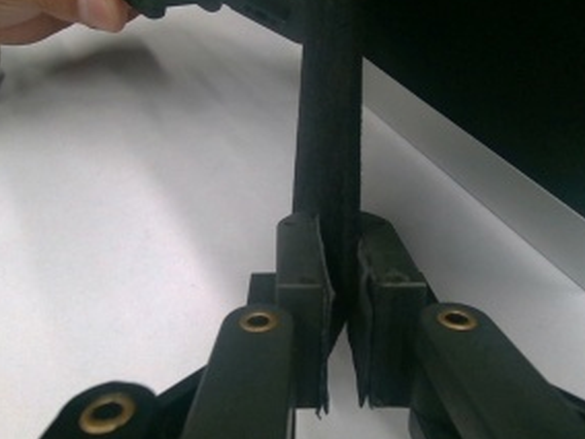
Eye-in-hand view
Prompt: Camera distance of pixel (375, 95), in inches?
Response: It's 7.4 inches away.

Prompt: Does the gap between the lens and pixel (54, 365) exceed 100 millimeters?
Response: yes

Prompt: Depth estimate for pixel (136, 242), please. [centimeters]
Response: That's 17.4 centimeters.

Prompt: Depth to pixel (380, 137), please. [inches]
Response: About 7.4 inches.

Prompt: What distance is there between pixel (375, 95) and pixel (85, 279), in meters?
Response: The distance is about 0.137 meters.

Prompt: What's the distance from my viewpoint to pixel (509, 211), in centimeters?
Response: It's roughly 15.2 centimeters from the lens.

